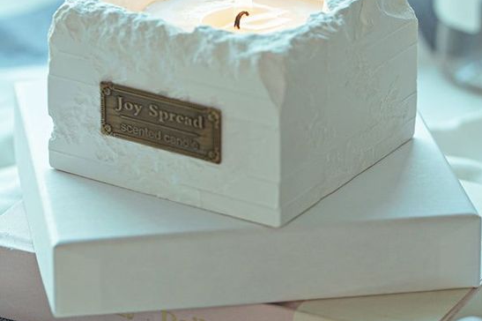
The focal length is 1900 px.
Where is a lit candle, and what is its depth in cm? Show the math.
Pixel: (237, 7)
Edge pixels: (149, 5), (327, 9)
Apparent size = √((327 - 149)² + (9 - 5)²) = 178 px
Real size ≈ 6.2 cm
Distance from the camera = focal length · real size / apparent size = 1900 · 6.2 / 178 = 66.2 cm
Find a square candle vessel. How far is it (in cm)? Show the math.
Pixel: (231, 82)
Edge pixels: (48, 87), (416, 74)
Apparent size = √((416 - 48)² + (87 - 74)²) = 368 px
Real size ≈ 12.3 cm
Distance from the camera = focal length · real size / apparent size = 1900 · 12.3 / 368 = 63.5 cm
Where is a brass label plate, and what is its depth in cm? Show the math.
Pixel: (160, 122)
Edge pixels: (101, 103), (219, 140)
Apparent size = √((219 - 101)² + (140 - 103)²) = 124 px
Real size ≈ 4.1 cm
Distance from the camera = focal length · real size / apparent size = 1900 · 4.1 / 124 = 62.8 cm
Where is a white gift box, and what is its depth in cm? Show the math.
Pixel: (241, 254)
Edge pixels: (33, 233), (478, 240)
Apparent size = √((478 - 33)² + (240 - 233)²) = 445 px
Real size ≈ 14.7 cm
Distance from the camera = focal length · real size / apparent size = 1900 · 14.7 / 445 = 62.8 cm
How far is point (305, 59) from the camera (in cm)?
61.4
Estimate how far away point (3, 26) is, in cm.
95.8
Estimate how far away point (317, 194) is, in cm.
63.5
